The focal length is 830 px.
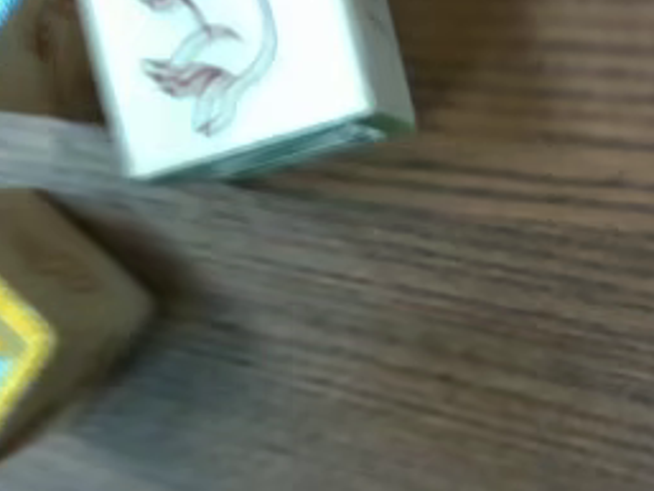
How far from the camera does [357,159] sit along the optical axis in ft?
0.378

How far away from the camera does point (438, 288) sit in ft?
0.375

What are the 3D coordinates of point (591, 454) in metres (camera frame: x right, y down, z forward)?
(0.033, 0.027, 0.112)

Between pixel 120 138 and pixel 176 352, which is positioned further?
pixel 176 352

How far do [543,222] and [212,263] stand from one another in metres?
0.046

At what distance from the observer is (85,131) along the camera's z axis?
0.124m

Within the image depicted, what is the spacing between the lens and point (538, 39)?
110 millimetres

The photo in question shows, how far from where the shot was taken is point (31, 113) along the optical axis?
0.117m

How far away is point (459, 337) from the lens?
0.375ft

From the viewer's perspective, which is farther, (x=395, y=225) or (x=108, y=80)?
(x=395, y=225)

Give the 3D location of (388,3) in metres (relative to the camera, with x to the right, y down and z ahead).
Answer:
(0.008, -0.032, 0.113)

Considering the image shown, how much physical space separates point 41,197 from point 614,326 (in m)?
0.084

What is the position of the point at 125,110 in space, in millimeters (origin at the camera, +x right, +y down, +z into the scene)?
(-22, -15, 90)

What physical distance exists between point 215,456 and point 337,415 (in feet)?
0.067

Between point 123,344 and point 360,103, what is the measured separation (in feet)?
0.191

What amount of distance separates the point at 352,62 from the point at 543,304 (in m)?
0.045

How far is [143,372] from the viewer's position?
125mm

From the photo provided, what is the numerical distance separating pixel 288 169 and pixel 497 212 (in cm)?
2.9

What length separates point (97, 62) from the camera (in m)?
0.091

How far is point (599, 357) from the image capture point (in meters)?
0.111
